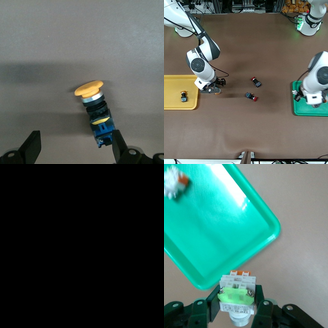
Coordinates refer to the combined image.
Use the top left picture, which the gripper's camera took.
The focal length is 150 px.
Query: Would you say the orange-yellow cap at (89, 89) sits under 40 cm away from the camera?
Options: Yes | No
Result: Yes
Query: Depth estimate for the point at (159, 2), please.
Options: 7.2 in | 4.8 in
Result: 7.2 in
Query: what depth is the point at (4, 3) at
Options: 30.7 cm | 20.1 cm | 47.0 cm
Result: 20.1 cm
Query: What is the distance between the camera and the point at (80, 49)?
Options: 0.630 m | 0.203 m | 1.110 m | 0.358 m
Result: 0.203 m
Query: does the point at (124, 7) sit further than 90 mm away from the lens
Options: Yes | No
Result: Yes
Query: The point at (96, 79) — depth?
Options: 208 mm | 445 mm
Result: 208 mm
